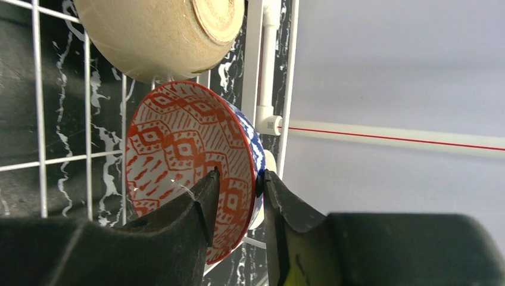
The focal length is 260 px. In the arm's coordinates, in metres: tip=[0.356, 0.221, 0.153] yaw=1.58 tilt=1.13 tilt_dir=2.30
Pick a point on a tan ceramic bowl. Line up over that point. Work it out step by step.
Tan ceramic bowl: at (164, 39)
Spot straight below the gripper: (146, 156)
Error right in the picture: about -0.006 m (measured in the arm's xy plane; from this camera angle, the point appears right of the landing spot)
Error up in the picture: about 0.078 m
Picture right, in the arm's axes = (cos(yaw), sin(yaw)) = (cos(1.58), sin(1.58)) = (-0.009, 1.000)
Picture up, in the arm's axes = (-sin(yaw), cos(yaw)) = (-1.000, -0.009)
Move = error right * picture right + error up * picture up = -0.006 * (-0.009, 1.000) + 0.078 * (-1.000, -0.009) = (-0.078, -0.007) m
Target = tip + move = (0.356, 0.221) + (-0.078, -0.007) = (0.278, 0.214) m
Distance to move = sqrt((-0.078)^2 + (-0.007)^2) = 0.078 m
Already lined up (within 0.02 m)? 0.078 >= 0.02, so no
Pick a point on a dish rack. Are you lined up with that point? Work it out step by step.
Dish rack: at (255, 18)
Spot straight below the gripper: (146, 156)
Error right in the picture: about 0.088 m
Error up in the picture: about 0.107 m
Picture right, in the arm's axes = (cos(yaw), sin(yaw)) = (cos(1.58), sin(1.58)) = (-0.009, 1.000)
Picture up, in the arm's axes = (-sin(yaw), cos(yaw)) = (-1.000, -0.009)
Move = error right * picture right + error up * picture up = 0.088 * (-0.009, 1.000) + 0.107 * (-1.000, -0.009) = (-0.108, 0.087) m
Target = tip + move = (0.356, 0.221) + (-0.108, 0.087) = (0.248, 0.308) m
Distance to move = sqrt((-0.108)^2 + 0.087^2) = 0.139 m
Lined up (within 0.02 m)? 0.139 >= 0.02, so no
